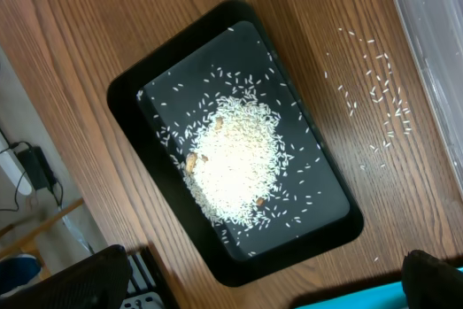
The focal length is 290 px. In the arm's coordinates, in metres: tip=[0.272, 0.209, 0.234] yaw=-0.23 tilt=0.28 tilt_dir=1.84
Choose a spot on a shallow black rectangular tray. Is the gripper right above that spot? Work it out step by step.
Shallow black rectangular tray: at (243, 255)
Spot straight below the gripper: (295, 146)
Offset right in the image: about -0.063 m
Offset up in the image: about -0.145 m
Image right, in the arm's axes = (cos(yaw), sin(yaw)) = (cos(-0.23), sin(-0.23)) = (0.974, -0.228)
Image up, in the arm's axes = (-sin(yaw), cos(yaw)) = (0.228, 0.974)
Move = offset right * image right + offset up * image up = -0.063 * (0.974, -0.228) + (-0.145) * (0.228, 0.974) = (-0.094, -0.127) m
New position = tip + move = (0.272, 0.209) + (-0.094, -0.127) = (0.178, 0.082) m
Distance to move = sqrt((-0.094)^2 + (-0.127)^2) = 0.158 m
Lined up (within 0.02 m)? 0.158 >= 0.02, so no
